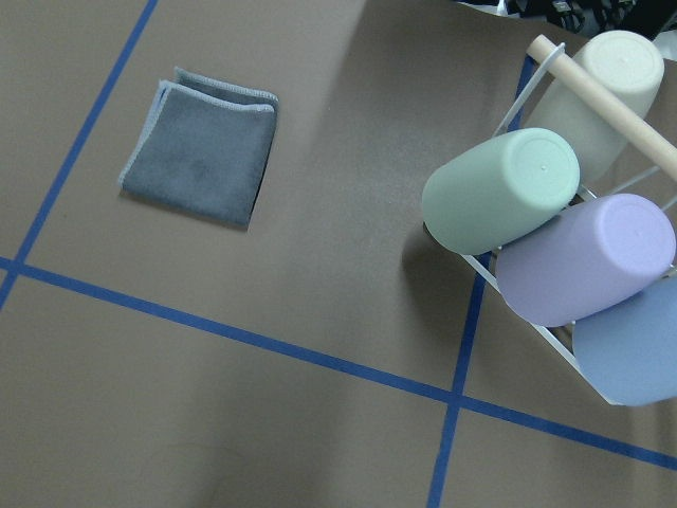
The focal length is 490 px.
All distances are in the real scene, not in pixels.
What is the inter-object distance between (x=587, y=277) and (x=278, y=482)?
0.277m

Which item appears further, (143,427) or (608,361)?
(143,427)

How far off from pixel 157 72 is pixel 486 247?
0.367 m

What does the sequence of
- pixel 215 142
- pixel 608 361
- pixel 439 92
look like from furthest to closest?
pixel 439 92, pixel 215 142, pixel 608 361

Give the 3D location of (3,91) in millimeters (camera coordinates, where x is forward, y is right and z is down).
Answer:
(485, -335, -160)

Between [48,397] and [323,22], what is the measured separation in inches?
17.36

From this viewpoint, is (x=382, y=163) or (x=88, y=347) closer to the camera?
(x=88, y=347)

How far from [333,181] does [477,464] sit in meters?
0.275

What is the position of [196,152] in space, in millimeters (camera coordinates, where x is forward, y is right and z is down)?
(457, -134, -93)

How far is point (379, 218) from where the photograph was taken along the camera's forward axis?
1.494 feet

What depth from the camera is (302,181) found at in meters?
0.464

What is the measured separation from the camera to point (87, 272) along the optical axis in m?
0.434

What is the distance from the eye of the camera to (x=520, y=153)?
30.4 centimetres

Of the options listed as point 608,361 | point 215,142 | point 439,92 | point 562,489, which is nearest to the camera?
point 608,361

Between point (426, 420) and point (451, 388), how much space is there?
1.32 inches

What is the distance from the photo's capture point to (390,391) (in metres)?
0.412

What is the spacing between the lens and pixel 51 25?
508mm

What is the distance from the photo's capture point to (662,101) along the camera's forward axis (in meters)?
0.498

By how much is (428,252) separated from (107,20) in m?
0.411

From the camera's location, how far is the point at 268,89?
0.492m

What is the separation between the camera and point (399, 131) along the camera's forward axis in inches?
18.97

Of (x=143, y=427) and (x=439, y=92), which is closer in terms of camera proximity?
(x=143, y=427)

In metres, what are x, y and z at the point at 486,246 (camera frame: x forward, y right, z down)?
(0.364, 0.109, -0.005)
